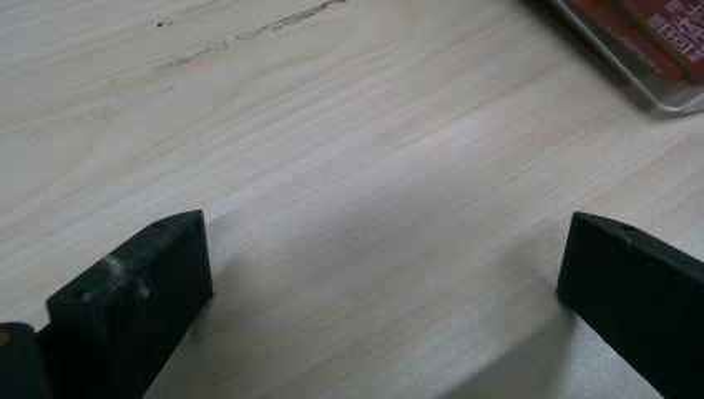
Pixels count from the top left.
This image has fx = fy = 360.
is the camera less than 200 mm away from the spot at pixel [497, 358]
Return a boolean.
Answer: true
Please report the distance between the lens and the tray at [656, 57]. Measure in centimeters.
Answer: ~11.3 cm
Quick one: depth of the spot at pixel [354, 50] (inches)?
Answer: ~5.4 in
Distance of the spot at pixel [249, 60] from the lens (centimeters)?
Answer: ~13.4 cm
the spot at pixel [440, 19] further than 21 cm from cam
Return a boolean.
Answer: false
